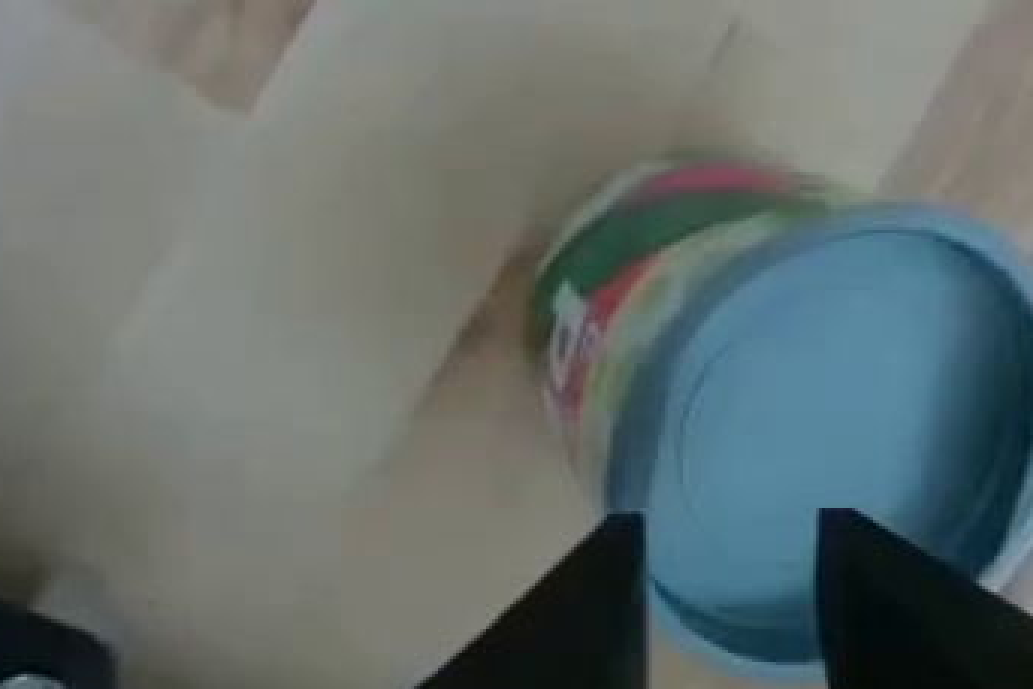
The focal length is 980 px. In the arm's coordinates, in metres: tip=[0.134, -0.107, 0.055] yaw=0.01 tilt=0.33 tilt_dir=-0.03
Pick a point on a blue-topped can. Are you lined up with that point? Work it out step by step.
Blue-topped can: at (829, 421)
Where the gripper would land: (689, 505)
Gap right in the picture ≈ 0.019 m
Gap up in the picture ≈ 0.009 m
Picture right, in the arm's axes = (cos(yaw), sin(yaw)) = (cos(0.01), sin(0.01)) = (1.000, 0.010)
Picture up, in the arm's axes = (-sin(yaw), cos(yaw)) = (-0.010, 1.000)
Move = gap right × picture right + gap up × picture up = 0.019 × (1.000, 0.010) + 0.009 × (-0.010, 1.000) = (0.019, 0.009) m
New position = tip + move = (0.134, -0.107) + (0.019, 0.009) = (0.153, -0.098) m
Length of the move = √(0.019² + 0.009²) = 0.021 m
Lined up (within 0.02 m)? 0.021 ≥ 0.02, so no
